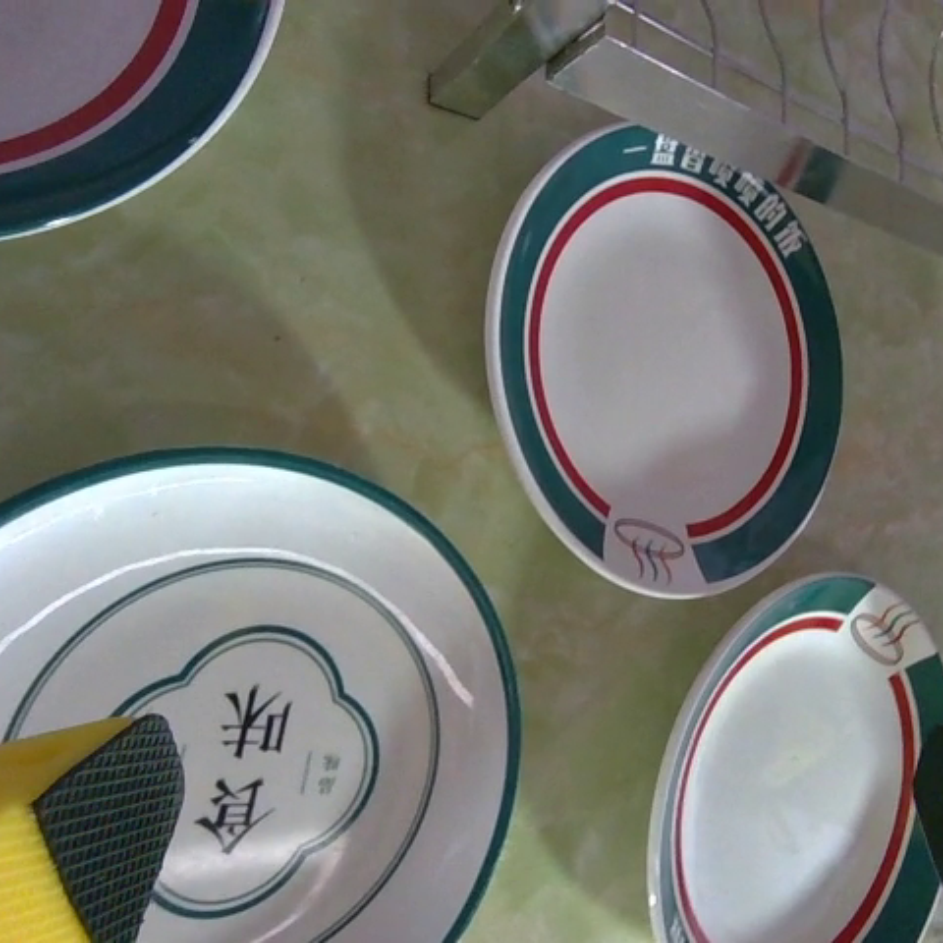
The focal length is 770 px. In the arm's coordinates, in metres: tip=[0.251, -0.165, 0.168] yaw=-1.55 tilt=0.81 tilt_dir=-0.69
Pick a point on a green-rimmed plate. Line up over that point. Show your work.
Green-rimmed plate: at (665, 348)
Spot straight below the gripper: (255, 606)
Gap right in the picture: about 0.153 m
Gap up in the picture: about 0.094 m
Picture right, in the arm's axes = (cos(yaw), sin(yaw)) = (cos(-1.55), sin(-1.55)) = (0.021, -1.000)
Picture up, in the arm's axes = (-sin(yaw), cos(yaw)) = (1.000, 0.021)
Move = gap right * picture right + gap up * picture up = 0.153 * (0.021, -1.000) + 0.094 * (1.000, 0.021) = (0.097, -0.151) m
Goal = tip + move = (0.251, -0.165) + (0.097, -0.151) = (0.348, -0.316) m
Length of the move = sqrt(0.097^2 + (-0.151)^2) = 0.179 m
Lined up before the move (within 0.02 m)? 0.179 >= 0.02, so no
